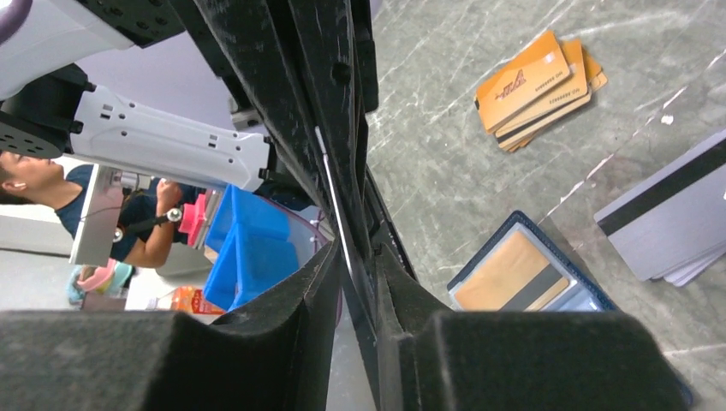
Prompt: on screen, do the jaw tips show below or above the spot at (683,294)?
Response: above

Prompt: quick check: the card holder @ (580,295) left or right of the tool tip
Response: right

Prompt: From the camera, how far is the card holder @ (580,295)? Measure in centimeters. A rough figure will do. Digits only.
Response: 26

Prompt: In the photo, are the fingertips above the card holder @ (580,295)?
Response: yes

